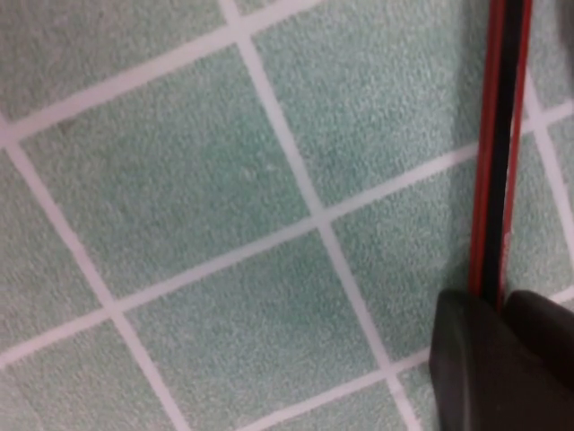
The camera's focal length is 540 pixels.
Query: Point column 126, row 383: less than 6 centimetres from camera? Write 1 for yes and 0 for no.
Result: 0
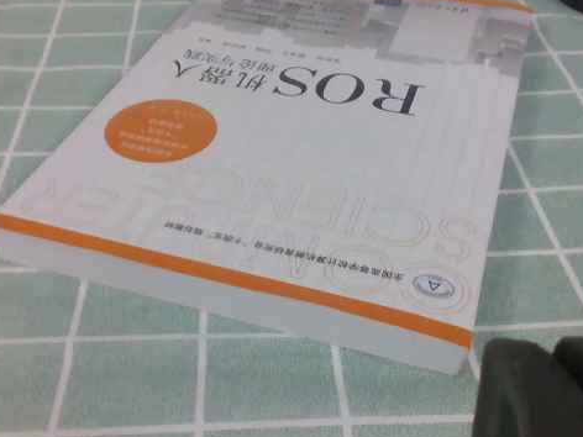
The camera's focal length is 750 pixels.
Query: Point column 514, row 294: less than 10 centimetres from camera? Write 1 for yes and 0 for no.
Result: 0
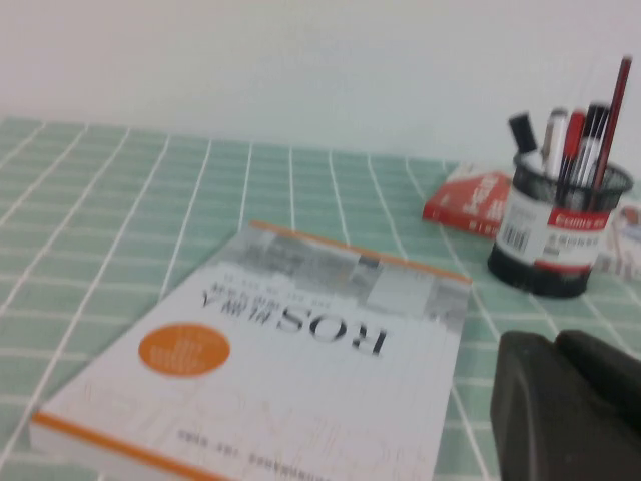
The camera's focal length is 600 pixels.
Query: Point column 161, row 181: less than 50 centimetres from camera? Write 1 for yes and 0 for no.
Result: 0
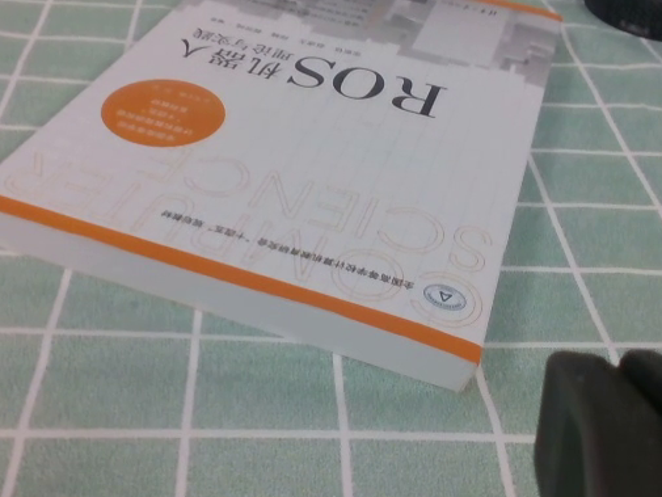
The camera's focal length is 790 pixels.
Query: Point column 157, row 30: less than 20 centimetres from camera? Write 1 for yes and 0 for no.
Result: 0
